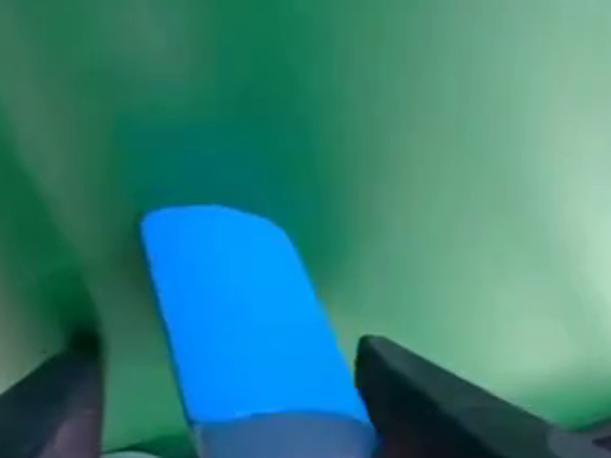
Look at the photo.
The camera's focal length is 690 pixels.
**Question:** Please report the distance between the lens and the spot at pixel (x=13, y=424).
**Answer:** 6.9 cm.

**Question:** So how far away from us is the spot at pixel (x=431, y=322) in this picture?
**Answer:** 14.4 cm.

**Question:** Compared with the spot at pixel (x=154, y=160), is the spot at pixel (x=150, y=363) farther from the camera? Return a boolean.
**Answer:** True

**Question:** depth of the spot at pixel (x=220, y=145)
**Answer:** 9.0 cm.

